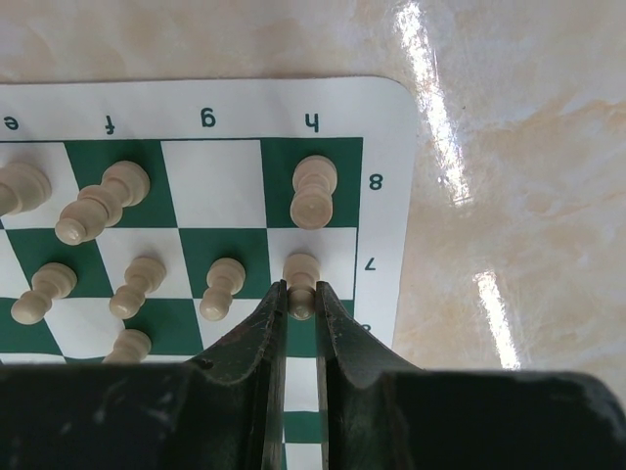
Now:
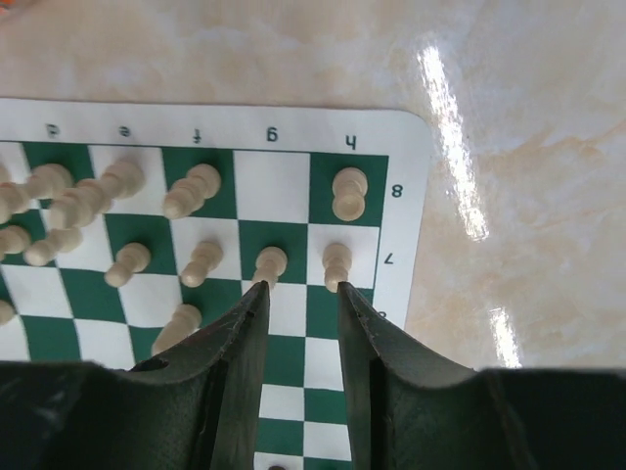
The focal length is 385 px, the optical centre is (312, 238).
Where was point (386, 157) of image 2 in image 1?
[360, 139]
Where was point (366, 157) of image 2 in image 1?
[333, 140]
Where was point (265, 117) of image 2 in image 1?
[197, 94]
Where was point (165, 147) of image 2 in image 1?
[70, 141]
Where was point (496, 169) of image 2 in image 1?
[500, 148]
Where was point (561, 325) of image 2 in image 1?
[576, 326]
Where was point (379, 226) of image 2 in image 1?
[355, 227]
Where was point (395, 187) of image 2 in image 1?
[373, 177]
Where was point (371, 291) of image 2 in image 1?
[351, 302]
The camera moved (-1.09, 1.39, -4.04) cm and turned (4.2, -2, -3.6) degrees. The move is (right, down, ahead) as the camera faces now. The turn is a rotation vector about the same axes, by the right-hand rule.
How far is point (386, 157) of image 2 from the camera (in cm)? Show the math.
Same point in image 1: (360, 139)
Lens distortion: small
With the camera's turn undone = (360, 139) rotated by (-4.2, 2, 3.6) degrees = (378, 172)
Parallax in y = 172 − 157 = 15 px
Pixels from centre = 172 − 238 = -66 px
Depth = (focal length × move down − pixels from centre × move ahead) / parallax = (385 × 1.39 − (-66) × (-4.04)) / 15 = (535.15 − 266.64) / 15 = 268.51 / 15 = 17.9 cm
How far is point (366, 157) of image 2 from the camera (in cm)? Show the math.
Same point in image 1: (333, 140)
Lens distortion: small
With the camera's turn undone = (333, 140) rotated by (-4.2, 2, 3.6) degrees = (351, 171)
Parallax in x = 351 − 366 = -15 px
Pixels from centre = 351 − 312 = 39 px
Depth = (focal length × move right − pixels from centre × move ahead) / parallax = (385 × (-1.09) − 39 × (-4.04)) / (-15) = (-419.65 − (-157.56)) / (-15) = -262.09 / (-15) = 17.5 cm
